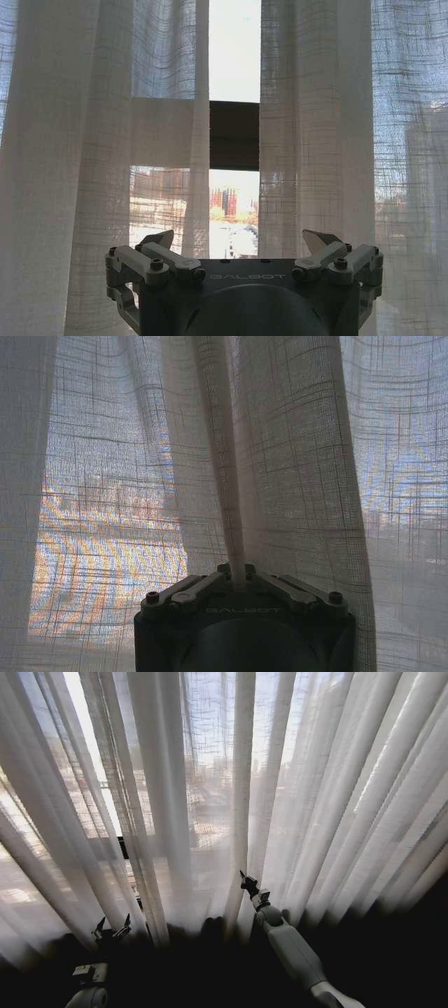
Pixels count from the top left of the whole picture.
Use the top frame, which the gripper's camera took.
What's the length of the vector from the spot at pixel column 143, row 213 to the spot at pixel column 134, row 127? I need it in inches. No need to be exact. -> 5
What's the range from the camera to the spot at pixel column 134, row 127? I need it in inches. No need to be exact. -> 16
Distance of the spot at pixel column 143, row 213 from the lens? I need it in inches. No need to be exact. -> 15
